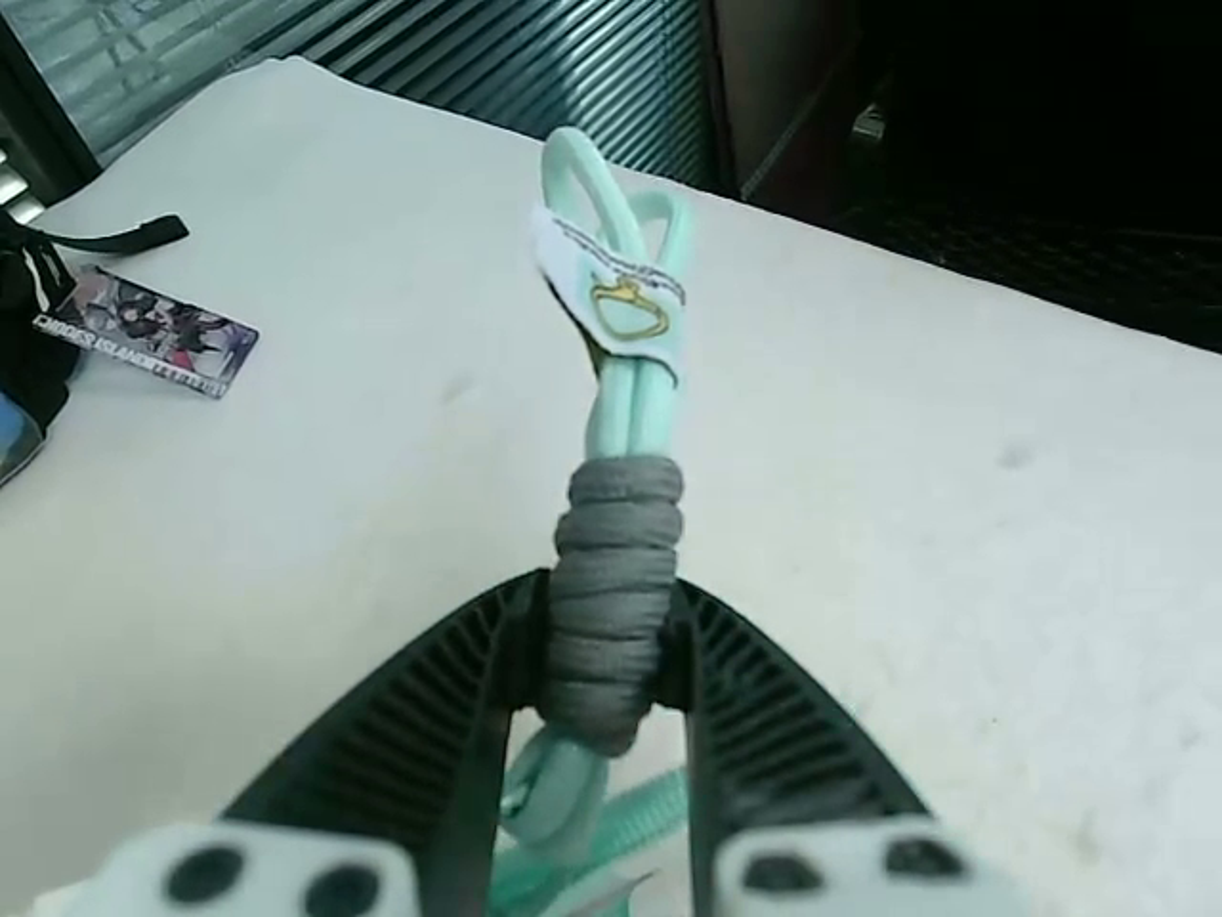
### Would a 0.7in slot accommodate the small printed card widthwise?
no

